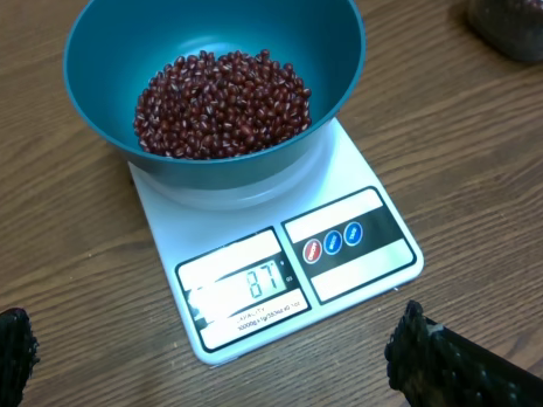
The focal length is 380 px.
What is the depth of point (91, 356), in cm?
23.5
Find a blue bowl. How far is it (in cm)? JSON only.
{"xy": [141, 26], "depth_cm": 26.3}
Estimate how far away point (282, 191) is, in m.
0.245
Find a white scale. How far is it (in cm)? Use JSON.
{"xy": [284, 248], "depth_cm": 23.7}
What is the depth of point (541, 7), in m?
0.264
